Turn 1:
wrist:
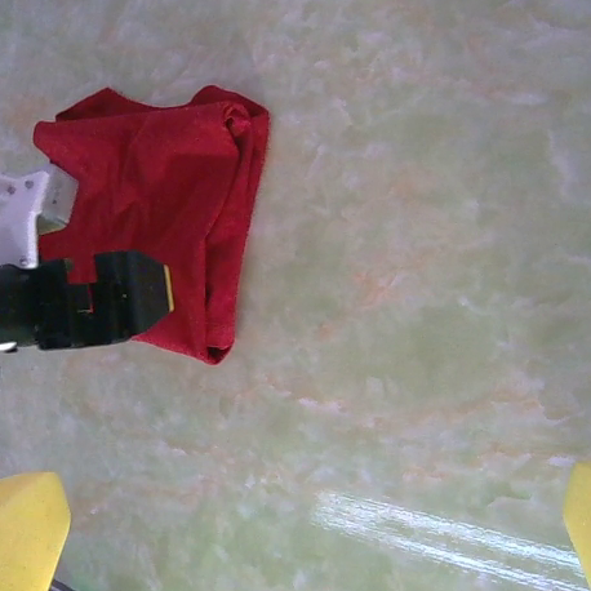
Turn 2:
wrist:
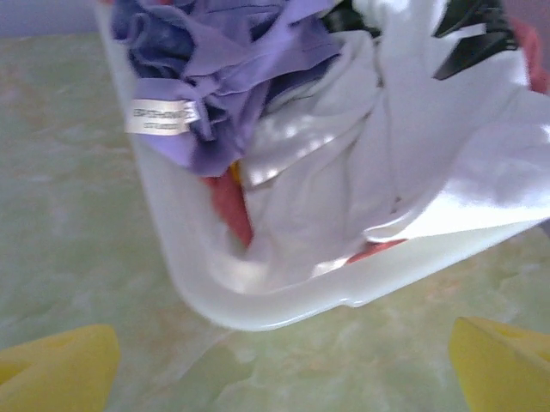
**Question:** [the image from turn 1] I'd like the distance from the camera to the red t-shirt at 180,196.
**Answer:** 0.420m

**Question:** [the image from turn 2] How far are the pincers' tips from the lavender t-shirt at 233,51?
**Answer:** 0.165m

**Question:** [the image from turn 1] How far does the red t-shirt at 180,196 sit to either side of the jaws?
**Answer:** 0.107m to the left

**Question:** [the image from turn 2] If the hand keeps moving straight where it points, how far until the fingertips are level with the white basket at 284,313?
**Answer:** 0.034m

